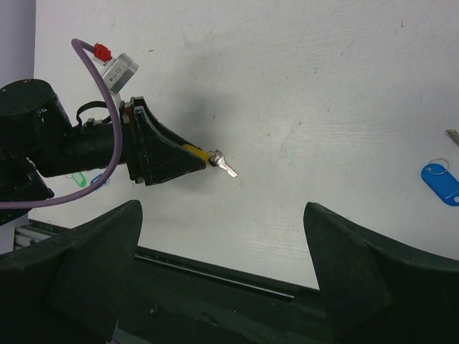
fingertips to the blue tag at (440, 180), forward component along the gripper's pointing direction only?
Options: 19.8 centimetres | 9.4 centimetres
9.4 centimetres

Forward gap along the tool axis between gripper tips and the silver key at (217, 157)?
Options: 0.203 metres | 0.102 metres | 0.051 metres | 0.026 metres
0.203 metres

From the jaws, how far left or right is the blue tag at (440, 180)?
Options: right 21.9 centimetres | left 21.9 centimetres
right 21.9 centimetres

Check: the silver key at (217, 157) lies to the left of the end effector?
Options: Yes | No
Yes

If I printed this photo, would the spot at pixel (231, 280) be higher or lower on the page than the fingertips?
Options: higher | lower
lower

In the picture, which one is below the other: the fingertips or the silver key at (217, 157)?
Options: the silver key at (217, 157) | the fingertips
the fingertips

